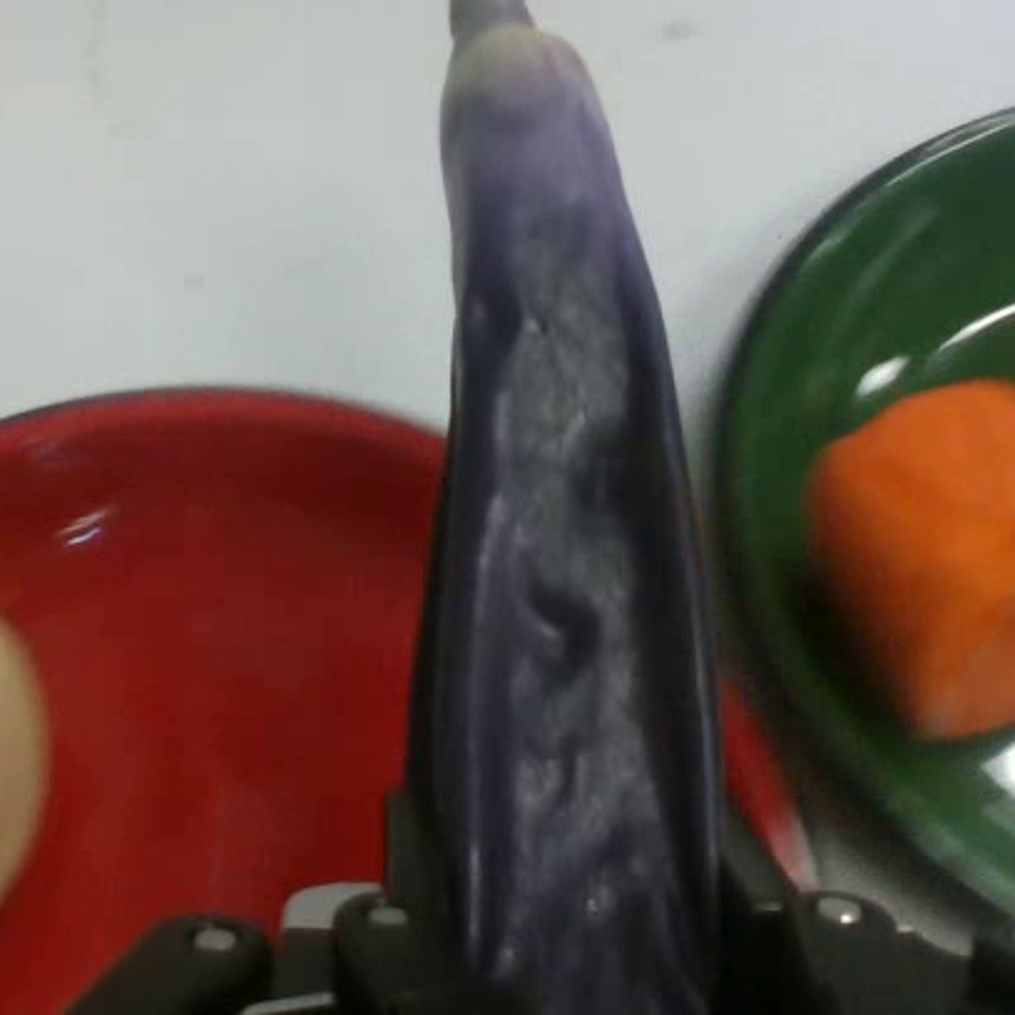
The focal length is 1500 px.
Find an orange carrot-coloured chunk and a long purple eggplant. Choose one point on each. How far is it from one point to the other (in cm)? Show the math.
Orange carrot-coloured chunk: at (954, 508), depth ≈ 27.1 cm
Long purple eggplant: at (565, 720), depth ≈ 15.8 cm
Difference across the image ≈ 9.3 cm
Depth difference = 27.1 - 15.8 = 11.3 cm
Straight-line distance = sqrt(difference across the image^2 + depth difference^2) = sqrt(9.3^2 + 11.3^2) = 14.6 cm
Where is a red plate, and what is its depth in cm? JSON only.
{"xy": [200, 558], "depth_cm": 34.5}
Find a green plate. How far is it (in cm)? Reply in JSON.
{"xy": [954, 272], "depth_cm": 35.0}
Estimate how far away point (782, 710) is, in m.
0.304
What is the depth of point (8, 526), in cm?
34.7
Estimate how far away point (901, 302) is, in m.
0.348
